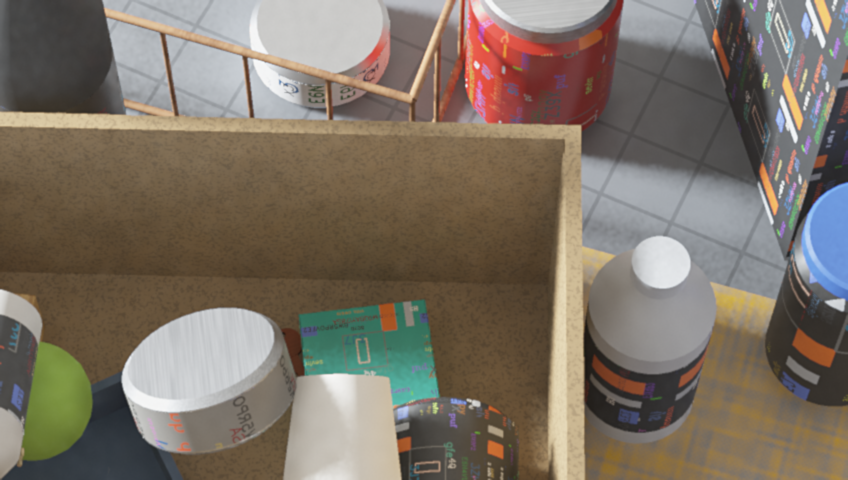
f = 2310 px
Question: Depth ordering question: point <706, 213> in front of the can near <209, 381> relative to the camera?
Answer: No

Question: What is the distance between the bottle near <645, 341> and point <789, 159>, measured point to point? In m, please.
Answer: 0.17 metres

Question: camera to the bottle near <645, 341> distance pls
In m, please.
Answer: 1.21 metres

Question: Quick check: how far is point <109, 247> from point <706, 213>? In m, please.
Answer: 0.35 metres

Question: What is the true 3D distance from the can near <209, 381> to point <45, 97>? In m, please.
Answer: 0.19 metres

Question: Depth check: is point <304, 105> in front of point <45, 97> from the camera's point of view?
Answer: No

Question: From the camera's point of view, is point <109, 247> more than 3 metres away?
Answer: No

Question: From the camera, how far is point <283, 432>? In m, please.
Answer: 1.31 metres

